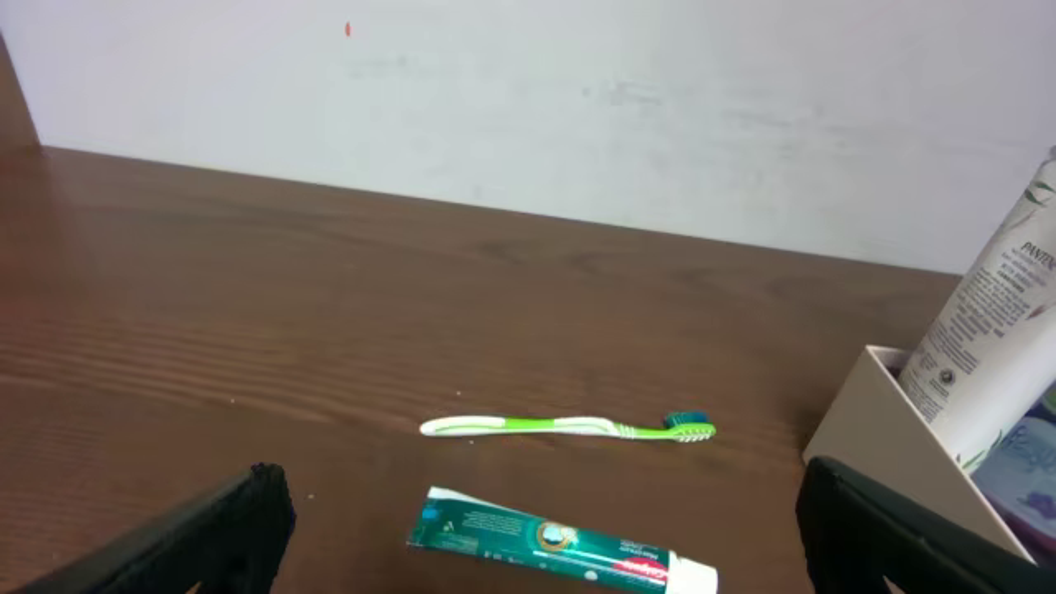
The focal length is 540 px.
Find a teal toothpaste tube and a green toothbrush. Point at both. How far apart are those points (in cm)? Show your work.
Teal toothpaste tube: pixel (471, 527), depth ≈ 26.0 cm
Green toothbrush: pixel (687, 428), depth ≈ 34.8 cm
Gap in the image plane ≈ 13.3 cm
Depth gap = 34.8 - 26.0 = 8.8 cm
Total distance = √(gap in the image plane² + depth gap²) = √(13.3² + 8.8²) = 15.9 cm
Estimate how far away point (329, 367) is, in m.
0.357
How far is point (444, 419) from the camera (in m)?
0.326
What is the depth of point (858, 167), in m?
0.569
